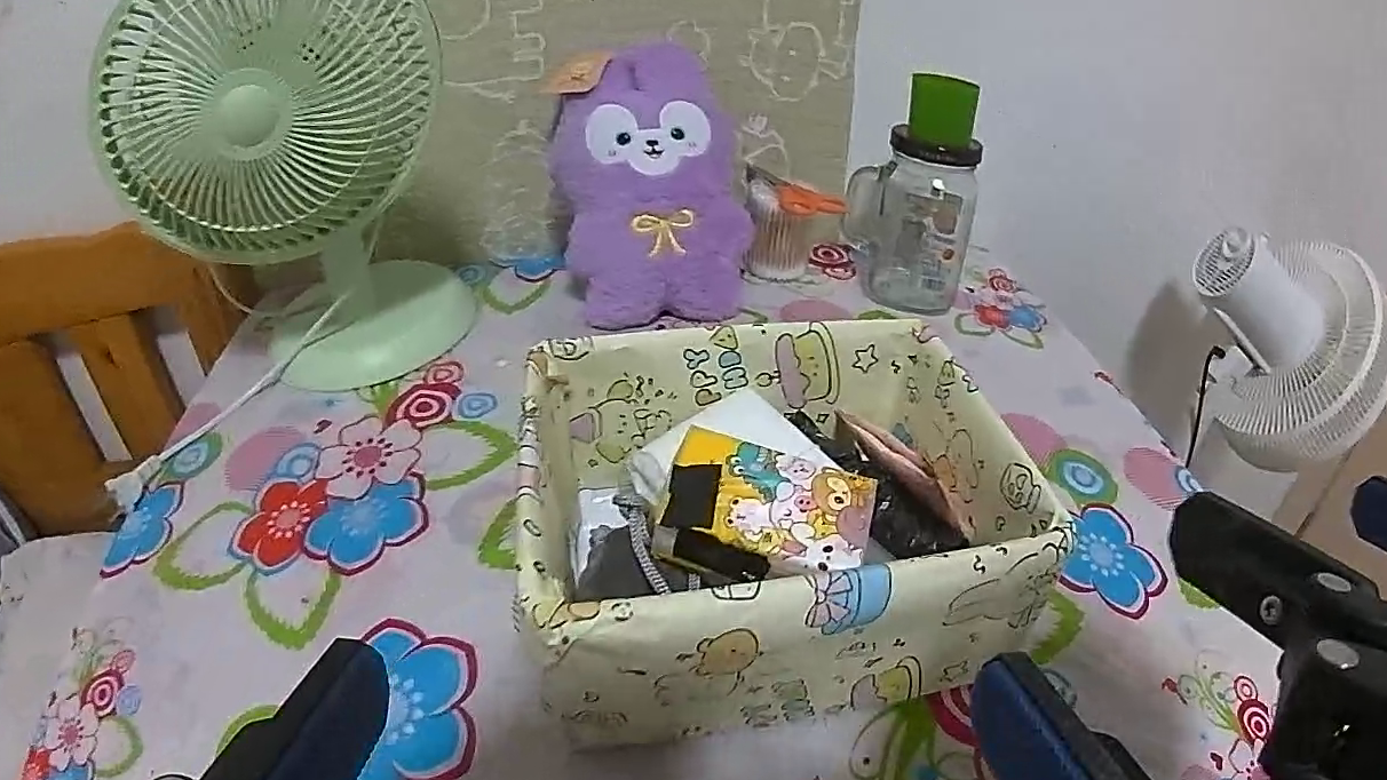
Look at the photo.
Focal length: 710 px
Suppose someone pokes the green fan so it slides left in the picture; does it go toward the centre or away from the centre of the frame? away from the centre
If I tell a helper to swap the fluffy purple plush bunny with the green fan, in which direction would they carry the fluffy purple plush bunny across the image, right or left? left
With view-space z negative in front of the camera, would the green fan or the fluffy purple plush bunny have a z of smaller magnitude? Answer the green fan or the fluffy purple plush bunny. the green fan
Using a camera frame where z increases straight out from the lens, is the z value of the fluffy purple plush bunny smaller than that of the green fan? no
